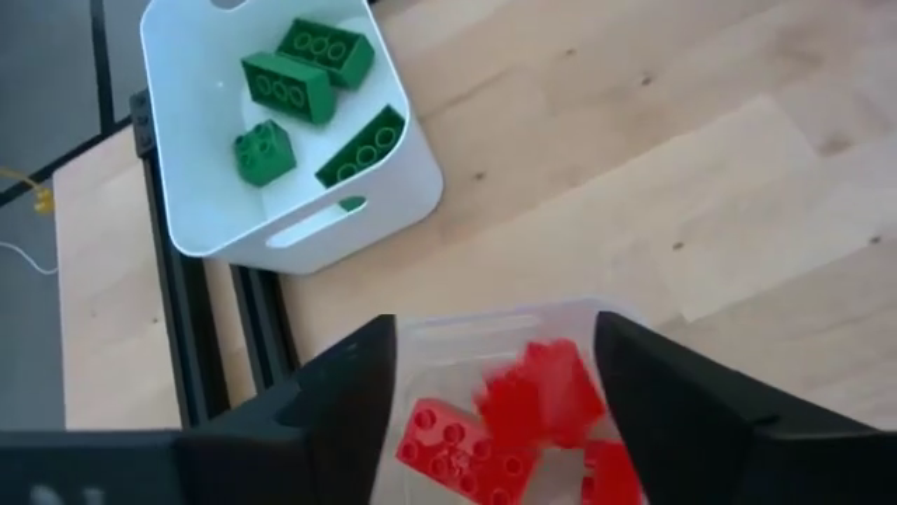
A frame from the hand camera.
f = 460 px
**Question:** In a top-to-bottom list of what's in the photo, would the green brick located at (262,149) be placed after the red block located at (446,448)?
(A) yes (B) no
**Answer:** B

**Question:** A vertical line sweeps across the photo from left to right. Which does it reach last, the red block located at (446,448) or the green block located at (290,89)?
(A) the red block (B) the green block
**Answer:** A

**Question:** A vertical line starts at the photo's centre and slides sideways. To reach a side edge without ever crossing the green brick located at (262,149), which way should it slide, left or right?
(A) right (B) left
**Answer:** A

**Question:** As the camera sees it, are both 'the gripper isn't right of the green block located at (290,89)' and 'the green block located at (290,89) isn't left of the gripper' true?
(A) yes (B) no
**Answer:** B

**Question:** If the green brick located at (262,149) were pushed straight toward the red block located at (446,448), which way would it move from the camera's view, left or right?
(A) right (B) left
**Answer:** A

